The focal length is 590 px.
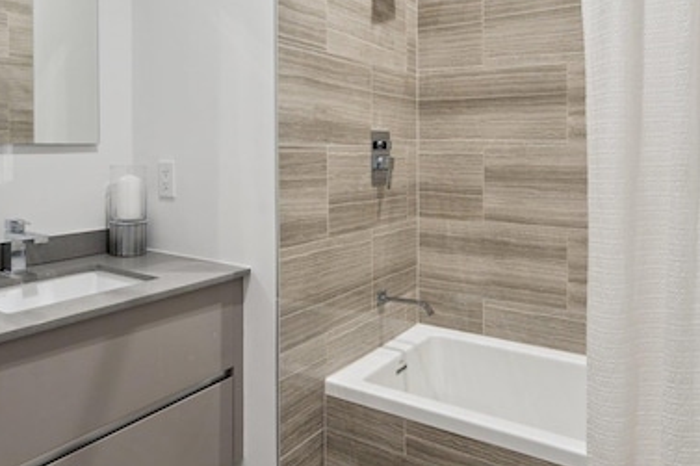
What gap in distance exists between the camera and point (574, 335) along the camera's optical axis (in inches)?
89.1

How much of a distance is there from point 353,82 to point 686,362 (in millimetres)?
1239

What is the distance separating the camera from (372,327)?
2231mm

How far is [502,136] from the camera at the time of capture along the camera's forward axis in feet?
7.54

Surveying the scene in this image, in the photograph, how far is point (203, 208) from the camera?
74.2 inches

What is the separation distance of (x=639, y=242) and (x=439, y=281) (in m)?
1.13

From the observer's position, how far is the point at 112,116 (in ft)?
6.48

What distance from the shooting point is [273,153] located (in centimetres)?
171

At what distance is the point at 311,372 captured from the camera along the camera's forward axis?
1.93 m

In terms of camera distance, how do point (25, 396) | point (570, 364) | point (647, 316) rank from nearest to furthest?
1. point (25, 396)
2. point (647, 316)
3. point (570, 364)

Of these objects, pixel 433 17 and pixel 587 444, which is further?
pixel 433 17

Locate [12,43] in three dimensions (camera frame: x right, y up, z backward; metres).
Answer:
(-1.04, 0.58, -1.66)

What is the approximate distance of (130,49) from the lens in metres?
2.01

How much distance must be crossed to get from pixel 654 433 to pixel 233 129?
134 cm

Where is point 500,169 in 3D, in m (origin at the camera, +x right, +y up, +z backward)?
(0.57, 0.25, -2.32)

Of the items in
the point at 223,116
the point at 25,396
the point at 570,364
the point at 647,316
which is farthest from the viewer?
the point at 570,364

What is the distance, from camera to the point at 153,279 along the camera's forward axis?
1651 mm

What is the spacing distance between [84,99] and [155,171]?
339 millimetres

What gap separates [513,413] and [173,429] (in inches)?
51.0

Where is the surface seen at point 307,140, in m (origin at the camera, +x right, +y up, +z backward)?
(-0.14, 0.29, -1.81)

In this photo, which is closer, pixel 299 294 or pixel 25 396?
pixel 25 396

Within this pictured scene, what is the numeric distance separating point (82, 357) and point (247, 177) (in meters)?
0.70

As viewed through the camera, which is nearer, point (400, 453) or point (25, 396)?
point (25, 396)
